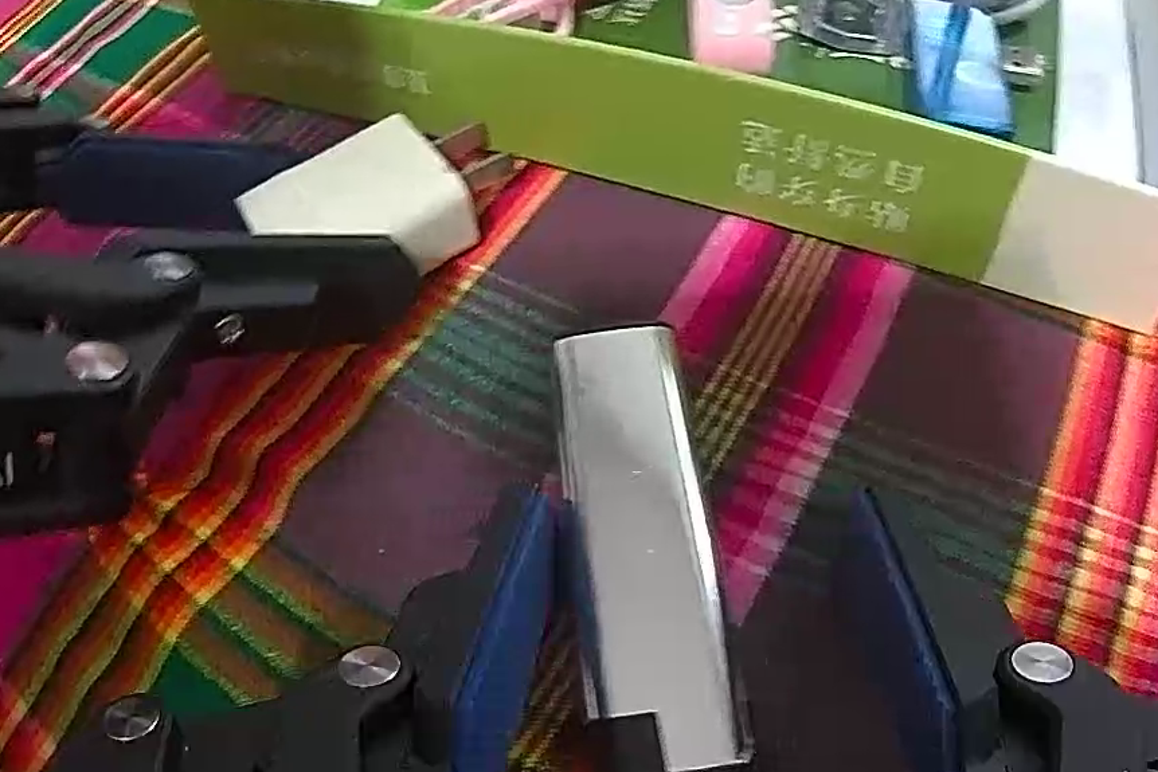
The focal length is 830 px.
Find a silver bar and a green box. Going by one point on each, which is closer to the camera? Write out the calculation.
Silver bar: pixel (660, 686), depth ~ 10.2 cm
Green box: pixel (1100, 226), depth ~ 13.2 cm
Comparison: 10.2 < 13.2
Closer to the camera: silver bar
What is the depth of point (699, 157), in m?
0.16
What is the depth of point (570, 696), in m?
0.11
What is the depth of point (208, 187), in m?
0.14
